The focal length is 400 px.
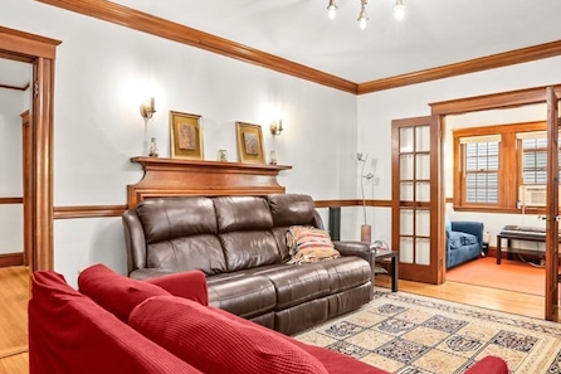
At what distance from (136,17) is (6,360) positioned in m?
2.80

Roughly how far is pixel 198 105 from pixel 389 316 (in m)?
2.71

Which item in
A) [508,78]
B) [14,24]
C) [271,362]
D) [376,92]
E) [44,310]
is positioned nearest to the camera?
[271,362]

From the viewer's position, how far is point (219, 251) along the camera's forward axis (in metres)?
3.50

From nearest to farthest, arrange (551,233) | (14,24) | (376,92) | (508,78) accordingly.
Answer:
(14,24) → (551,233) → (508,78) → (376,92)

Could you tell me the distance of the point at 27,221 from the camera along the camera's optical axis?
19.1ft

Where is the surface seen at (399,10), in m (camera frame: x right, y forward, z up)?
(0.82, 2.75, 1.21)

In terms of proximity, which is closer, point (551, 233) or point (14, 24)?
point (14, 24)

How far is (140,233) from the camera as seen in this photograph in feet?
10.3

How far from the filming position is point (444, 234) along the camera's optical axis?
4.96m

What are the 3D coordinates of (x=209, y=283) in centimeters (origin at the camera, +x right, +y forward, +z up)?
(-51, 285, -70)

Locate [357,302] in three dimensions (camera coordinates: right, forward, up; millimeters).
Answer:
(736, 3699, -1098)

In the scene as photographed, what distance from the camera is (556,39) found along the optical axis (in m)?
3.96

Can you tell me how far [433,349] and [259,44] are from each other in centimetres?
329

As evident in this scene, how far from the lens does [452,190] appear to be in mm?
7748

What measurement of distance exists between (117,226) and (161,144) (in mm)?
831

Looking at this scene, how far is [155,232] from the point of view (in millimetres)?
3188

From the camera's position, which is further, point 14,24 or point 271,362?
point 14,24

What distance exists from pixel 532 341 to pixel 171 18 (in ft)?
13.2

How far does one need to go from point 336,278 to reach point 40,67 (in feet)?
9.35

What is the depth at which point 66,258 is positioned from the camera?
3.09m

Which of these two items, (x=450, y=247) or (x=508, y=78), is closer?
(x=508, y=78)

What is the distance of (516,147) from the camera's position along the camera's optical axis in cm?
691
